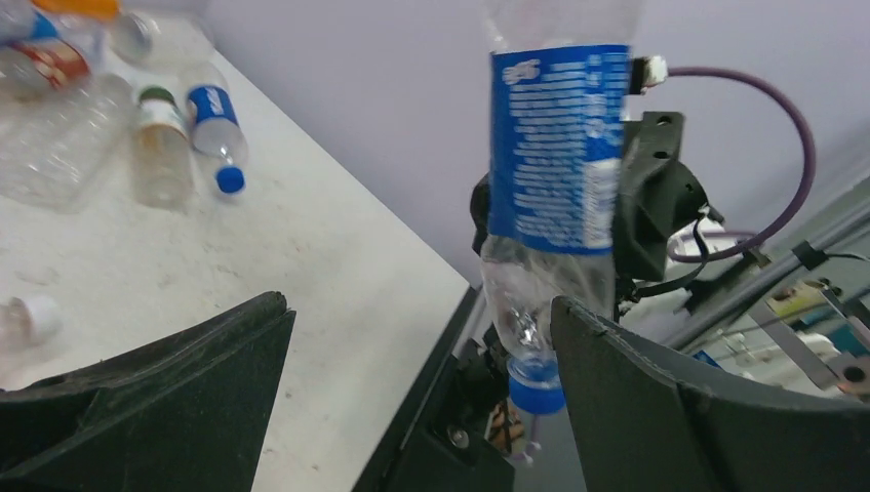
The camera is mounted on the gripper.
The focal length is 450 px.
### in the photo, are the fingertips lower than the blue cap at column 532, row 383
no

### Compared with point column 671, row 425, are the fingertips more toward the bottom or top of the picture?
top

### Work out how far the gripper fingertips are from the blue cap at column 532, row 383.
approx 101 mm

